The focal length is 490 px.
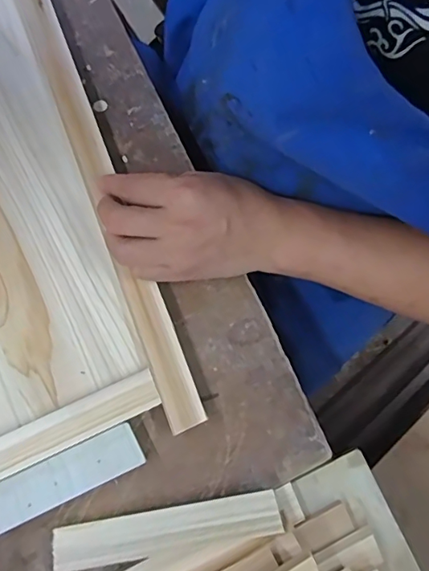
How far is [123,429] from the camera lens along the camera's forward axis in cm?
36.1

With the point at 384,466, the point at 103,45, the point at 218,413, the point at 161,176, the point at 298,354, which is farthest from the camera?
the point at 384,466

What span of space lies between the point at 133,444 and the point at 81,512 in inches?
2.41

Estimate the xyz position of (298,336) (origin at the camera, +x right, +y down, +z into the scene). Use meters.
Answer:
(0.086, 0.052, 0.523)

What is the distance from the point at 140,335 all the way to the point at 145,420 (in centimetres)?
6.4

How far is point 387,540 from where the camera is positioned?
0.393 metres

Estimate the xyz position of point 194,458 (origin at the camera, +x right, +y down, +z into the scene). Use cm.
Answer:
(-1.5, 12.9, 37.8)

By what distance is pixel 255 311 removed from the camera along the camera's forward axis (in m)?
0.407

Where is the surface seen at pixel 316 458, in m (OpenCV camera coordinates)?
(0.077, 0.131, 0.392)

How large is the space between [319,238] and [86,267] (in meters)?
0.183

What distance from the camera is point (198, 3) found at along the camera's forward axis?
489 millimetres

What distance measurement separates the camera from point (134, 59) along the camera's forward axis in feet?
1.452

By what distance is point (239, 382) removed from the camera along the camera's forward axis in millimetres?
395

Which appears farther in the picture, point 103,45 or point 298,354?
point 298,354

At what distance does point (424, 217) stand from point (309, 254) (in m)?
0.099

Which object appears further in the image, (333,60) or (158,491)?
(158,491)

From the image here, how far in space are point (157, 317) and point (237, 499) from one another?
0.142 m

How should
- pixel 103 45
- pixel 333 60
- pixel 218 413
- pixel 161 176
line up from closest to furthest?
pixel 333 60
pixel 161 176
pixel 218 413
pixel 103 45

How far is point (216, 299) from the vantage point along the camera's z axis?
0.406 m

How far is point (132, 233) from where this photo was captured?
34.3cm

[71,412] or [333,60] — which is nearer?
[333,60]

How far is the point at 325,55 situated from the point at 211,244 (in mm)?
158

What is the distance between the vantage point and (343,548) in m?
0.372
